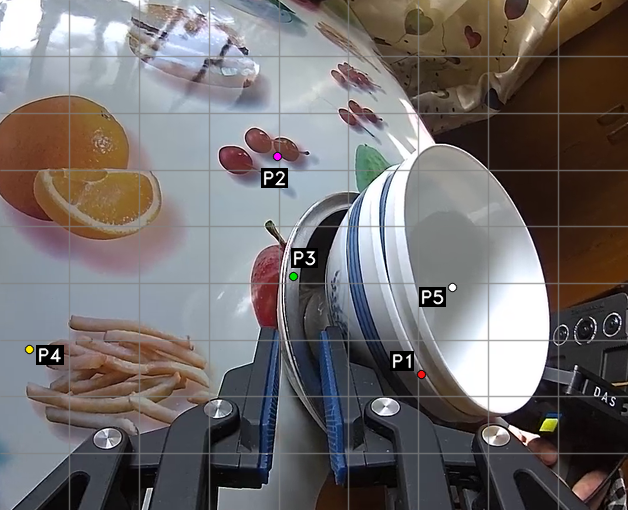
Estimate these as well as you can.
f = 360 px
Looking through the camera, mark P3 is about 13 centimetres away.
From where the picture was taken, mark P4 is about 9 centimetres away.
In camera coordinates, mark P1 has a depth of 10 centimetres.
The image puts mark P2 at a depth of 21 centimetres.
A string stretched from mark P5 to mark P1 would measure 8 centimetres.
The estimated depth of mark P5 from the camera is 17 centimetres.
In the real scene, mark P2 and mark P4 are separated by 17 centimetres, point to point.
